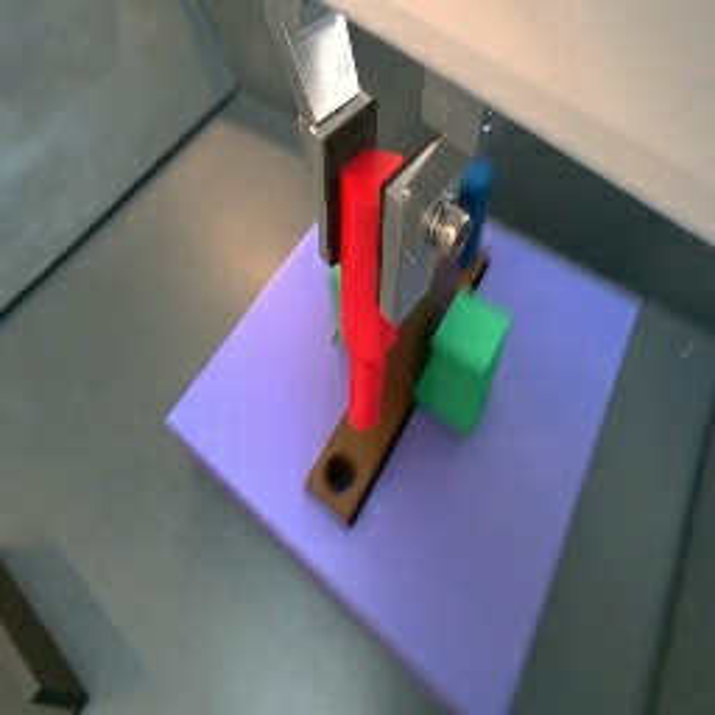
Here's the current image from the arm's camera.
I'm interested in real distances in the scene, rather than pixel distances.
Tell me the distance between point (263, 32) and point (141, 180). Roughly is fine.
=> approx 18 centimeters
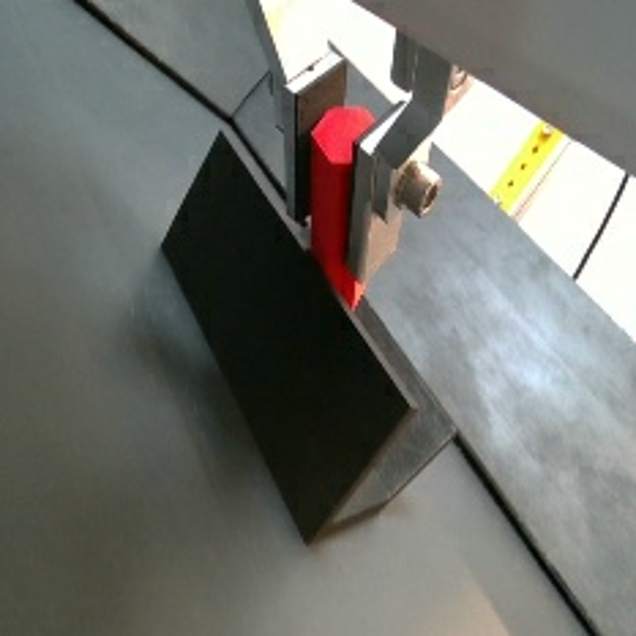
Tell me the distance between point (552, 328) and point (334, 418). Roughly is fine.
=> approx 33 centimeters
